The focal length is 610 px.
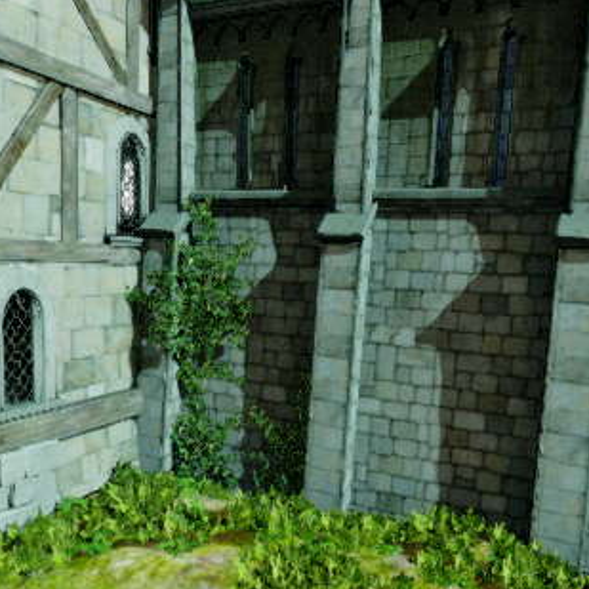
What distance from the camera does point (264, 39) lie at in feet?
37.8

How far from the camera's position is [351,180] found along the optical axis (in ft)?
34.2

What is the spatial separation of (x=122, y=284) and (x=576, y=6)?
8.74 m

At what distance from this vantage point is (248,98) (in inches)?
473

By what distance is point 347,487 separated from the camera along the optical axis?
10305 mm

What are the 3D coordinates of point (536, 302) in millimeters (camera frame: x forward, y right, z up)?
(9438, 3756, -147)

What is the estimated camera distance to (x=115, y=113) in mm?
11334

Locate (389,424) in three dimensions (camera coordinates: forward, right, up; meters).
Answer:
(10.26, 1.64, -2.24)

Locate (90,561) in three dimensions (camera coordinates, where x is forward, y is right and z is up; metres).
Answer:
(8.32, -2.87, -3.78)

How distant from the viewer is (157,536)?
879 centimetres

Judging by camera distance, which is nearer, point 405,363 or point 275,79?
point 405,363

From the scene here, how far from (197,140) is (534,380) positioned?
300 inches

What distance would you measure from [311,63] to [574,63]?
4277 millimetres

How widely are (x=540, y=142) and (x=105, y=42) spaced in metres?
7.46

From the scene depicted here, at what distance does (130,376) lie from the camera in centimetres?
1196

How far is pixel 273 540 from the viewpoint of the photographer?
29.0 ft

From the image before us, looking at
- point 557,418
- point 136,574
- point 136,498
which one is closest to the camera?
point 136,574

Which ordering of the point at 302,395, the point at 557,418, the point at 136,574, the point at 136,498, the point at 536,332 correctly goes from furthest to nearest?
the point at 302,395, the point at 136,498, the point at 536,332, the point at 557,418, the point at 136,574

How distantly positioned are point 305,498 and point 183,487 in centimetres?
230

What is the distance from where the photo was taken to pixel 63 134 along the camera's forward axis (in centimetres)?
1018

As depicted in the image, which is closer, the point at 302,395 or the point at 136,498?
the point at 136,498

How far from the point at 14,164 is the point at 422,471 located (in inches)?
315

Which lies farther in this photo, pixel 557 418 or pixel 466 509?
pixel 466 509
